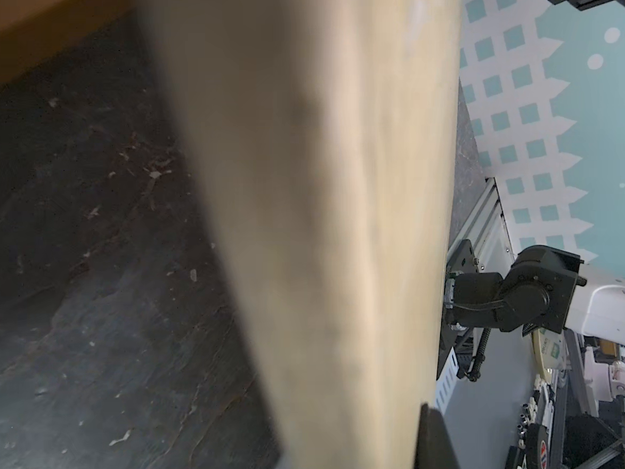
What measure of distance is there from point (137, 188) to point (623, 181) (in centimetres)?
67.0

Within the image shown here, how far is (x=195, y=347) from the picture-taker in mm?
213

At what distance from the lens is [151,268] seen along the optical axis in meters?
0.20

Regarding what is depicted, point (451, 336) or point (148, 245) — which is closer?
point (148, 245)

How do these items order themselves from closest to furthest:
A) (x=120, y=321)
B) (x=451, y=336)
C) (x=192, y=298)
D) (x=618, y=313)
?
(x=120, y=321)
(x=192, y=298)
(x=618, y=313)
(x=451, y=336)

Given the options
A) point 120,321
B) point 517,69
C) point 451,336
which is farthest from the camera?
point 517,69

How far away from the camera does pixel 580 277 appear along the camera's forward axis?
305 millimetres

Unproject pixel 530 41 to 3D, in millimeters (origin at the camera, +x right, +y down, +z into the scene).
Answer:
(344, -286, 494)

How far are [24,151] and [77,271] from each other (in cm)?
5.0

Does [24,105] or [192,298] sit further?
[192,298]

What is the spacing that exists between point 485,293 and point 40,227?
367 millimetres

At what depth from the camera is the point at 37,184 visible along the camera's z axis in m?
0.17

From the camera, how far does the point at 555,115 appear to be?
1.699 feet

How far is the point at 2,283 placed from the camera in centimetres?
16.3

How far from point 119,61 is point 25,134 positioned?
0.05 meters

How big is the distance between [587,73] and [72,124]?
0.62 m

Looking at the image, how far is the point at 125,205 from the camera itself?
192 mm

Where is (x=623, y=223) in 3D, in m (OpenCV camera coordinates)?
(0.538, -0.016, 0.527)

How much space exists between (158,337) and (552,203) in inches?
25.64

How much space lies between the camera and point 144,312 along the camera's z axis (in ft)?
0.64

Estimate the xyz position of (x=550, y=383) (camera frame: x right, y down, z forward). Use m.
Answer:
(0.493, 0.291, 0.674)

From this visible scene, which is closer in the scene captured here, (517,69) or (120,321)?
(120,321)

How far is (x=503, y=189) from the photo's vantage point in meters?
0.63
